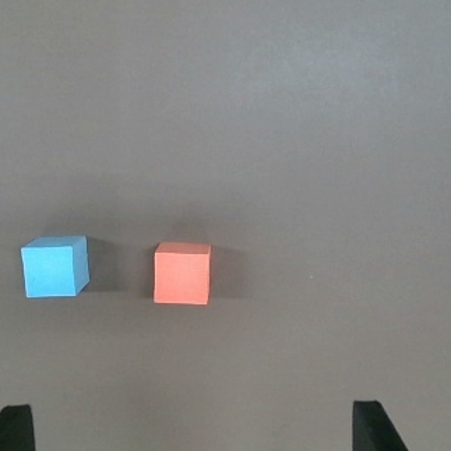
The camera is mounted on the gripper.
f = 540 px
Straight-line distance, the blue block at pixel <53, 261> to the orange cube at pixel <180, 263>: 14.5 cm.
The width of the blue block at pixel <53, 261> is 7.1 cm.
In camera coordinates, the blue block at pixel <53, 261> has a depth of 61.6 cm.
